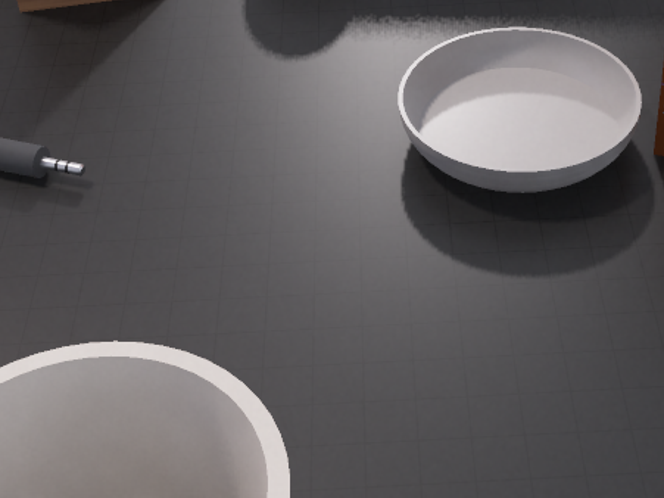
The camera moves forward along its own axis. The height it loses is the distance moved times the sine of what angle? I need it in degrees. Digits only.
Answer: 43
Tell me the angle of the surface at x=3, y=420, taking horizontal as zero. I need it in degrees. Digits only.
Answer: 85
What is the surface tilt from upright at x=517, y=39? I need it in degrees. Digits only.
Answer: 9
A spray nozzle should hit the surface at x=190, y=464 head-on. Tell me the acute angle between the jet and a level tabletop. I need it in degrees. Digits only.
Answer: 5
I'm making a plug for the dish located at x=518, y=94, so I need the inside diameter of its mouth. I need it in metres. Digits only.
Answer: 0.070
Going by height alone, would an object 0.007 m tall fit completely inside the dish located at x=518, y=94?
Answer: Yes
